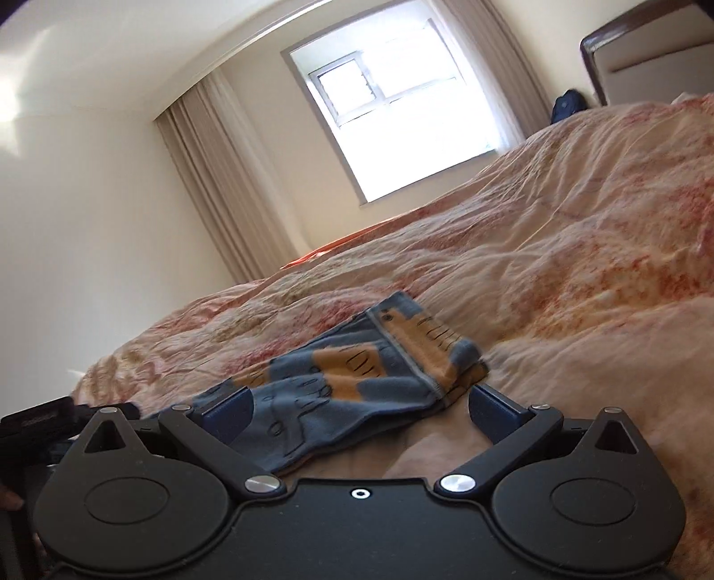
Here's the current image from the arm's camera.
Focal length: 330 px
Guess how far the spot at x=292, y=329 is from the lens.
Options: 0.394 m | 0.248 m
0.394 m
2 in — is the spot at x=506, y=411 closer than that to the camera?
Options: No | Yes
No
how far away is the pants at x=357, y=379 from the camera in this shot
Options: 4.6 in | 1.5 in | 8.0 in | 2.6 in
8.0 in
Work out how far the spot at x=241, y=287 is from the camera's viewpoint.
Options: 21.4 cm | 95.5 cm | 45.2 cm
95.5 cm
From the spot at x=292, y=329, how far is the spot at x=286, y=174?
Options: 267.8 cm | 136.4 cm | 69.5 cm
267.8 cm
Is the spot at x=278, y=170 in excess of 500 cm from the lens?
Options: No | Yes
No
